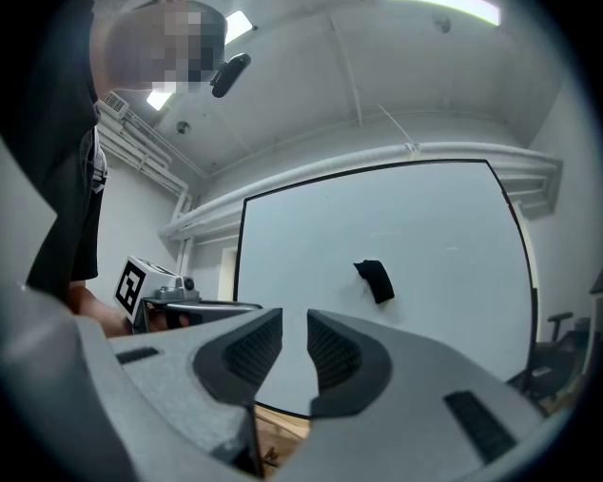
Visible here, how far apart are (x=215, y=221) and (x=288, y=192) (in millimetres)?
1346

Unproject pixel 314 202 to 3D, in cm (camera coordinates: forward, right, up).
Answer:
(55.7, 5.1, 15.5)

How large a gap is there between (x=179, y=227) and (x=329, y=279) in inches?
81.34

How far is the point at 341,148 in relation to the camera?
1.486 metres

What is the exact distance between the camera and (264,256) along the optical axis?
0.557 m

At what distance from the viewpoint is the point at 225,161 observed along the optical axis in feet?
6.860

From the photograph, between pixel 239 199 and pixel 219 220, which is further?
pixel 219 220

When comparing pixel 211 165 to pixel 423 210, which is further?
pixel 211 165

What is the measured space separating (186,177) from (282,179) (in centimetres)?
217.8

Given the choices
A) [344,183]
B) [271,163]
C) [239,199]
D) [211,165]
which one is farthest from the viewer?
[211,165]

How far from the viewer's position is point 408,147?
0.714 m

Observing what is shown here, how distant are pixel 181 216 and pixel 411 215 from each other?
101.94 inches

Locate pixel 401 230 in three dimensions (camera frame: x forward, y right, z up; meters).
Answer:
(0.417, 0.330, 0.034)

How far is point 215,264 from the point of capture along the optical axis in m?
1.808

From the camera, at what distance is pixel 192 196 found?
2114 mm

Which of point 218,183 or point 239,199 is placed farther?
point 218,183

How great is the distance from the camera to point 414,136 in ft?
4.085

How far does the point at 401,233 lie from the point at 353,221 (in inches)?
6.59

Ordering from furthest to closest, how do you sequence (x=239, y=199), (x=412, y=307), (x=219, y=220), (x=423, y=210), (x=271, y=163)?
(x=271, y=163) > (x=219, y=220) > (x=239, y=199) > (x=423, y=210) > (x=412, y=307)

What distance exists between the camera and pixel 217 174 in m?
2.213

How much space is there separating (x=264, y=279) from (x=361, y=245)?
36.9cm

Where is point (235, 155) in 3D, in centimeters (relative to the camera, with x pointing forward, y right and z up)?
(202.5, -108.2, 140.4)

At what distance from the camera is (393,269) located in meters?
0.393
